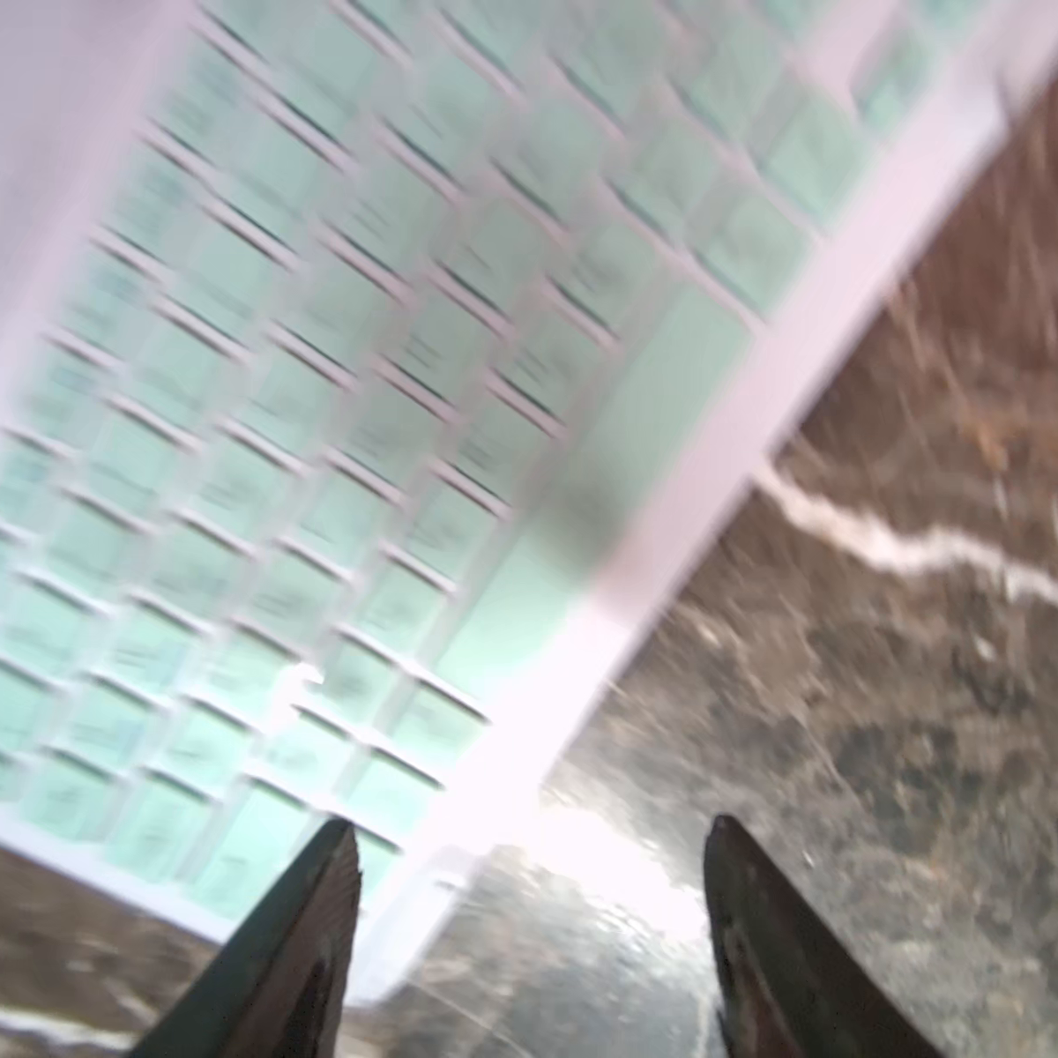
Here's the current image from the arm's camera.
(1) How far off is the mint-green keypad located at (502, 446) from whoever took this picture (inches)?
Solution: 4.4 in
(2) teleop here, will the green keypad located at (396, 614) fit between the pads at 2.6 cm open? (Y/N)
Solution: Y
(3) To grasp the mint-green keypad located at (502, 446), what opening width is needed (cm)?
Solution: 1.3 cm
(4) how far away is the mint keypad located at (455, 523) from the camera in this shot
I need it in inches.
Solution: 4.5 in
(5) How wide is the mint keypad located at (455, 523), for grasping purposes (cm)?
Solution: 1.4 cm
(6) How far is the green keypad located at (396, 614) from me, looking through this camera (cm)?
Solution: 11.8 cm
